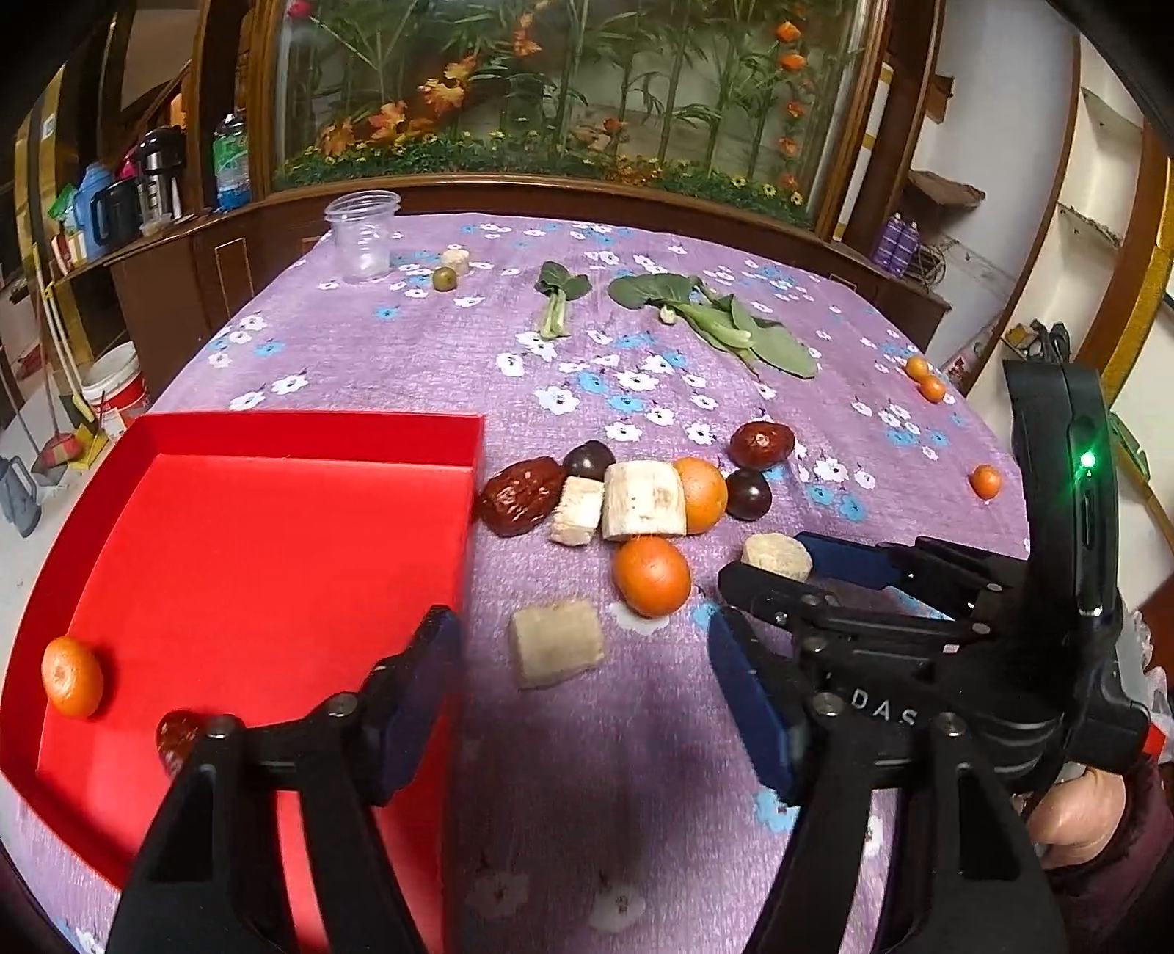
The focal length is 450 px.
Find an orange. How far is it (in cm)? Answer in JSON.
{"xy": [650, 571], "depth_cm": 16.6}
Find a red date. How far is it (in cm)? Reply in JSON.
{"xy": [519, 498], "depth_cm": 19.3}
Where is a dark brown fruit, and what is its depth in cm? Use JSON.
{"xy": [748, 488], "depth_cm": 22.3}
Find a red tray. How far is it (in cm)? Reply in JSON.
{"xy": [238, 564], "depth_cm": 16.2}
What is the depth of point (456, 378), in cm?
27.5
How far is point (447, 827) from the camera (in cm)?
11.5
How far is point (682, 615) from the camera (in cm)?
18.7
